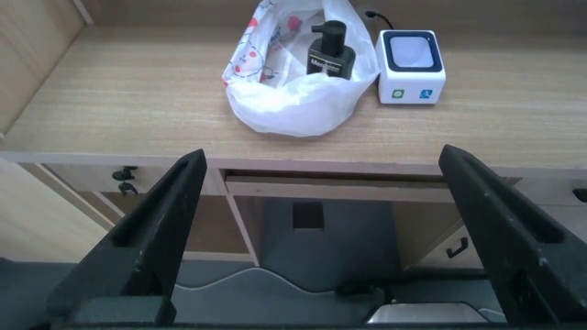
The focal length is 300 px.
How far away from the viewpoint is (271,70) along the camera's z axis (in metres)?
0.55

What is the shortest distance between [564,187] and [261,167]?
0.51 meters

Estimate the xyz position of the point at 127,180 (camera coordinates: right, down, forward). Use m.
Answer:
(-0.272, 0.012, 0.493)

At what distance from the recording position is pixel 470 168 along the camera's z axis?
0.11 meters

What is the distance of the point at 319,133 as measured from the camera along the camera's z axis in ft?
1.49

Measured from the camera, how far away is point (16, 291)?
3.424 feet

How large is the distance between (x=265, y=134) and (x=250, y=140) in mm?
25

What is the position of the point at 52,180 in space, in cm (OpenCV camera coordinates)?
(-45.4, 1.3, 56.5)

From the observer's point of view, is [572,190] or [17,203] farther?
[17,203]

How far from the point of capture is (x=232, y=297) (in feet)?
3.34

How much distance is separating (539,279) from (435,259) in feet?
3.10

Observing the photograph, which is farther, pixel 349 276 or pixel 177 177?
pixel 349 276

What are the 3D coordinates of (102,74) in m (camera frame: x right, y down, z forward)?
(-0.346, -0.176, 0.540)

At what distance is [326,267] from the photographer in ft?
3.53

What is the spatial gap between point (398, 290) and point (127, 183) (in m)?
0.91

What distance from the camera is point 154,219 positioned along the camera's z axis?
3.57 inches

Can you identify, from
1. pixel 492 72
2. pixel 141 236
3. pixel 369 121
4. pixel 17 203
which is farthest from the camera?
pixel 17 203

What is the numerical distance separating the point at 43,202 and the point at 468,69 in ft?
2.91

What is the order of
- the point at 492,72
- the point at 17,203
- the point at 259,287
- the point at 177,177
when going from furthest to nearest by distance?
the point at 259,287, the point at 17,203, the point at 492,72, the point at 177,177

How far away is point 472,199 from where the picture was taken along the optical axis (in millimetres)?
107

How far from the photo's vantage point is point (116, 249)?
0.257 ft

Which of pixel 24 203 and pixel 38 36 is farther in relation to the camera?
pixel 24 203
